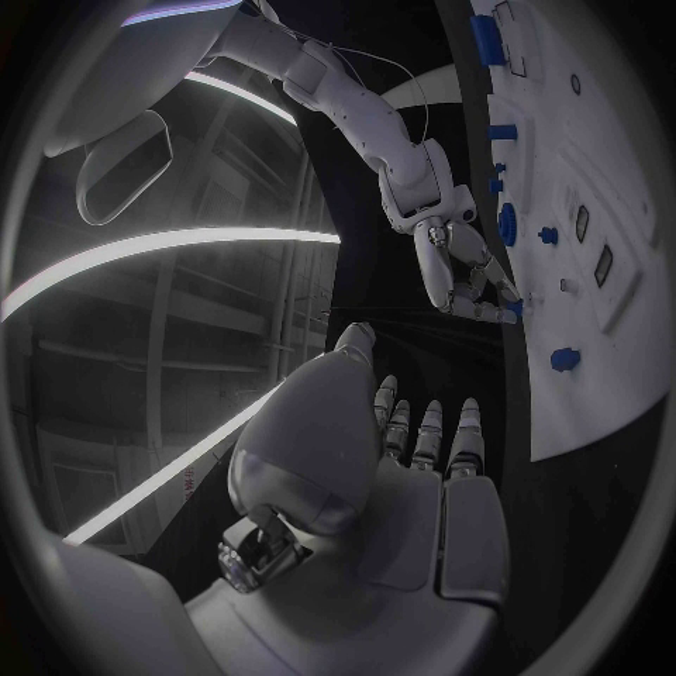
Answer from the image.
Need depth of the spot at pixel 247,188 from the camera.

2074 millimeters

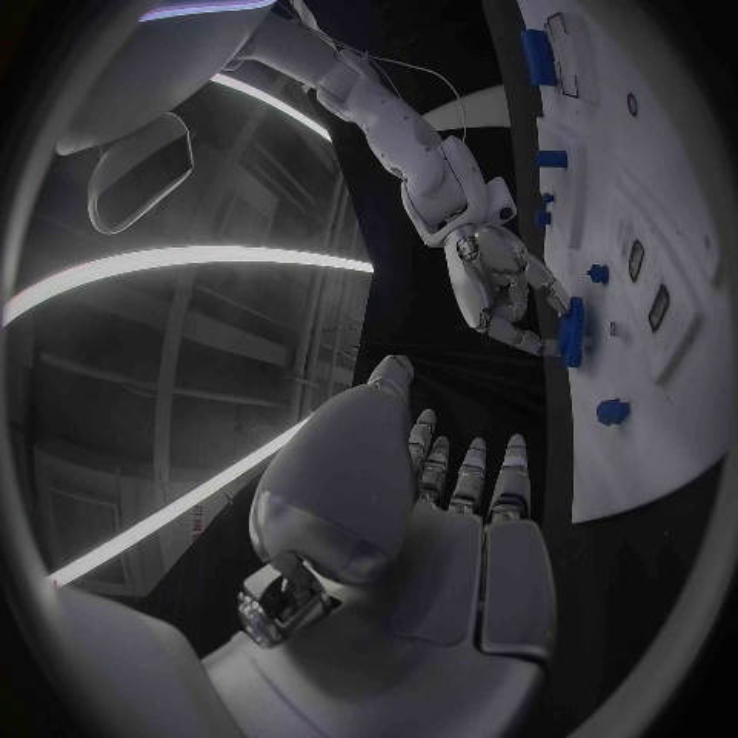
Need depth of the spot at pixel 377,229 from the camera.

1468 millimeters

